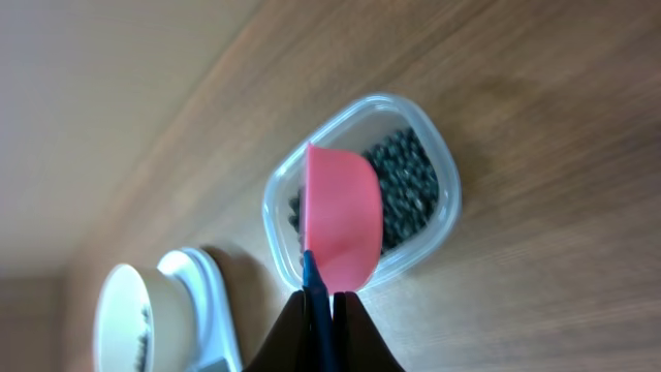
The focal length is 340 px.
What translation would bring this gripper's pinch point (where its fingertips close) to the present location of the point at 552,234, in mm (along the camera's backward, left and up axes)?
(-122, -147, 3)

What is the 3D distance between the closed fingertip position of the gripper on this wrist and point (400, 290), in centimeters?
20.4

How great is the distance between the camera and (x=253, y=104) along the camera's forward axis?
453mm

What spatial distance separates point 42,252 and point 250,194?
763mm

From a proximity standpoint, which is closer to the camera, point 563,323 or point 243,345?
point 563,323

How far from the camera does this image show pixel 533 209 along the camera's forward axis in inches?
8.88

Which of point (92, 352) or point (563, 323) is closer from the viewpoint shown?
point (563, 323)

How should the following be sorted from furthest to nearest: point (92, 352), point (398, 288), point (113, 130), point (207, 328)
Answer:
1. point (92, 352)
2. point (113, 130)
3. point (207, 328)
4. point (398, 288)

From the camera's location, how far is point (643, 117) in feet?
0.64

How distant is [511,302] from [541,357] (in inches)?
1.40

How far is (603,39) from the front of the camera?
0.21m

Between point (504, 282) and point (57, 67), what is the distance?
0.59 m

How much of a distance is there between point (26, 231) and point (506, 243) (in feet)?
3.15

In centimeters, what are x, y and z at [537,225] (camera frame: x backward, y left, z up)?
(-22.3, -14.1, -2.7)

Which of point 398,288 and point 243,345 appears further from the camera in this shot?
point 243,345

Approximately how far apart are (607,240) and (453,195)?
0.321 ft

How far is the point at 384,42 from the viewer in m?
0.32

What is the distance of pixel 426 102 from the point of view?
11.32 inches

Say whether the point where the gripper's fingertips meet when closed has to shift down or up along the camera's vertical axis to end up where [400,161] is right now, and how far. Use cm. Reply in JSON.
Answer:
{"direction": "up", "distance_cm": 5.3}

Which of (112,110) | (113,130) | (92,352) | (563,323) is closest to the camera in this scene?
(563,323)

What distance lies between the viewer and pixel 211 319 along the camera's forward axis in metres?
0.41

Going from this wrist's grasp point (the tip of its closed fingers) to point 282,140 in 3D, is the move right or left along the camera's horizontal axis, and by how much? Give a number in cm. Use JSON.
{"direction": "left", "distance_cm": 5.4}

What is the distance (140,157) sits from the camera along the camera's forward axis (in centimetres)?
66.2

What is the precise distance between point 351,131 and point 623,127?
0.559 feet

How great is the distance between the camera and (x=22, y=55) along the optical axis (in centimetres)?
42.6

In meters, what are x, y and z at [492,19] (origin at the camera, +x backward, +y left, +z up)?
(-0.259, -0.129, 0.129)

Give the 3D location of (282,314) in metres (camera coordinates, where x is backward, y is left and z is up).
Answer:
(-0.076, 0.010, -0.030)
